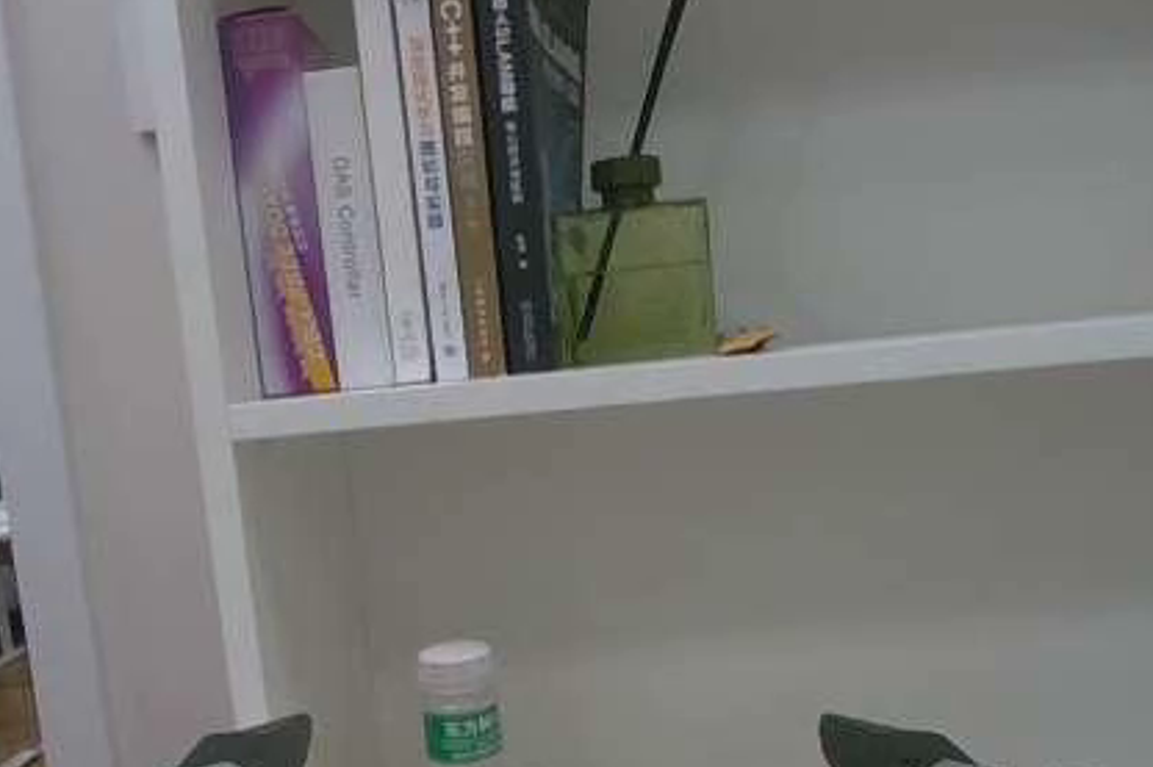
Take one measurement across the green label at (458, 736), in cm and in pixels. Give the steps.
True size ≈ 3.8 cm
Endpoints: (428, 739), (500, 733)
Apparent size = sqrt((500 - 428)^2 + (739 - 733)^2) = 72 px
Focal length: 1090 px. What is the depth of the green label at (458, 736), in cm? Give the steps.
Distance = focal length * true size / apparent size = 1090 * 3.8 / 72 = 57.5 cm
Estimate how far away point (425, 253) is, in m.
0.576
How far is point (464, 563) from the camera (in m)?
0.789
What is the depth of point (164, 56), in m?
0.519
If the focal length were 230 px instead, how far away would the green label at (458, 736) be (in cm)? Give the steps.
Distance = focal length * true size / apparent size = 230 * 3.8 / 72 = 12.1 cm
